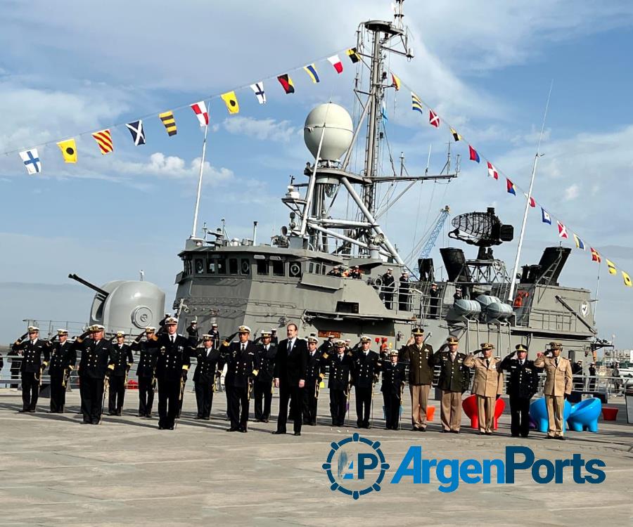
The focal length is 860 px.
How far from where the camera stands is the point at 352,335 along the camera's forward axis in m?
26.6

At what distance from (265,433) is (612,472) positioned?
4957mm

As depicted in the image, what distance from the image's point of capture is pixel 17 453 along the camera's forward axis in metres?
9.05

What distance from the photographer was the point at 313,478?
808 cm

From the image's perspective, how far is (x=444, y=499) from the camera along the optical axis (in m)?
7.11

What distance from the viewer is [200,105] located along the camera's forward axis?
19609 millimetres

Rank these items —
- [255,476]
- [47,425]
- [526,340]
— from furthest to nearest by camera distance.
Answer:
[526,340] → [47,425] → [255,476]

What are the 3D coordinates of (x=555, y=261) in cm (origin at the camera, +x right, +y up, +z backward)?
(953, 7, -3409)

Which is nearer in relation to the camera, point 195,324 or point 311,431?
point 311,431

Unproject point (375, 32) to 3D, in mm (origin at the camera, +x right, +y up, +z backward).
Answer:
(2320, 9020, -33438)

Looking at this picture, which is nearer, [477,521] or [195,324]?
[477,521]

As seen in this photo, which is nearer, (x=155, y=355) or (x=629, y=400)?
(x=155, y=355)

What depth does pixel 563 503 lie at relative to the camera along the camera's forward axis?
7086 millimetres

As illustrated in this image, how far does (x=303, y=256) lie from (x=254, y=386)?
1125cm

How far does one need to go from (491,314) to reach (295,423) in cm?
2017

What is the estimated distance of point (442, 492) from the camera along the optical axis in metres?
7.51

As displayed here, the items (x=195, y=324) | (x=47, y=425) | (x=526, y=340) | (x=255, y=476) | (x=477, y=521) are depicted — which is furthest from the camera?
(x=526, y=340)

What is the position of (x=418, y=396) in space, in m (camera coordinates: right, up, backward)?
(1.64, -2.14, -13.74)

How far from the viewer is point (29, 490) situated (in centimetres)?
693

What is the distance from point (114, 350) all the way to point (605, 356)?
1311 inches

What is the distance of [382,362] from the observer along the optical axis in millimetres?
14164

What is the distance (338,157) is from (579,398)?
53.8 feet

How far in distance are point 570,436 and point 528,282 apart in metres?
21.3
